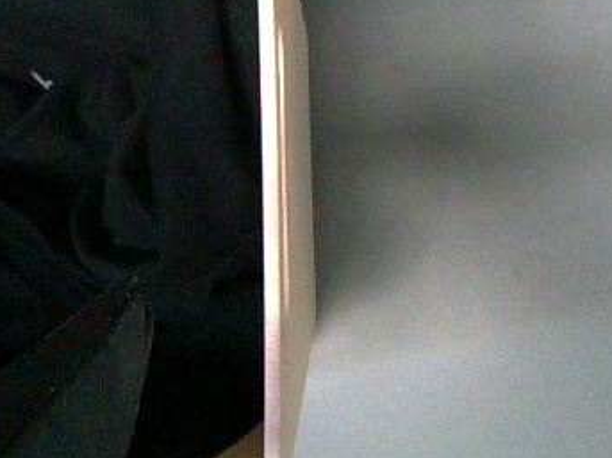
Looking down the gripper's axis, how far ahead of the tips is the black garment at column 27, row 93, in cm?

22.0

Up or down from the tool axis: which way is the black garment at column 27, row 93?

down

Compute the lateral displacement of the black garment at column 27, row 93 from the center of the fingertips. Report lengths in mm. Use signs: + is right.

-168

